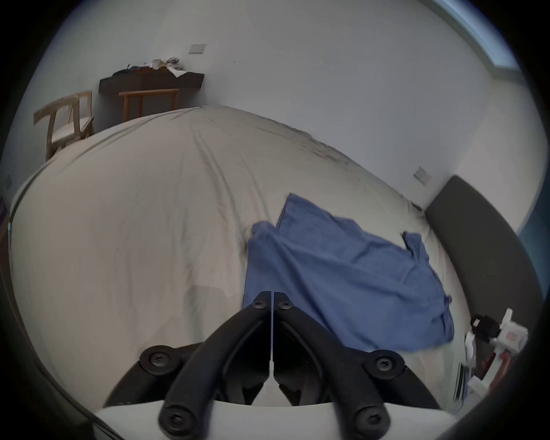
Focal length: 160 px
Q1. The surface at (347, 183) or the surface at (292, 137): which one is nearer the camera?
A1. The surface at (347, 183).

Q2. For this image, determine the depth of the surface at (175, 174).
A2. Approximately 32.3cm.

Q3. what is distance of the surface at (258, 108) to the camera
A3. Approximately 108.6cm.

